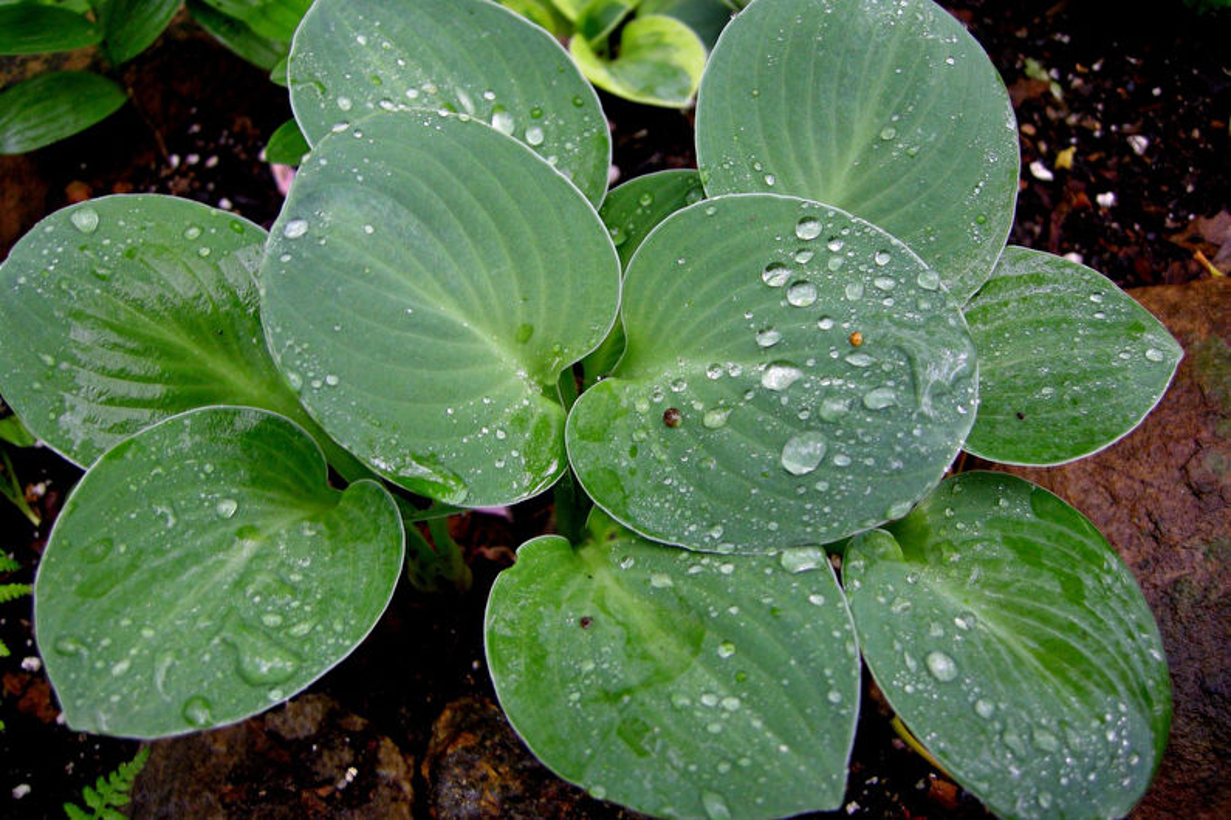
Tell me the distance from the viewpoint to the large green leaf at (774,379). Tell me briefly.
Depth: 10.7 inches.
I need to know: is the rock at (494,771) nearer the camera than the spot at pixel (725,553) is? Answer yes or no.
No
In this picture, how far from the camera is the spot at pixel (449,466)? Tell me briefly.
Roughly 10.6 inches from the viewpoint.
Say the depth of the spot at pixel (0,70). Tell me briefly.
17.8 inches.
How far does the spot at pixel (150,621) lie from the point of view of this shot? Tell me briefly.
10.1 inches or so.
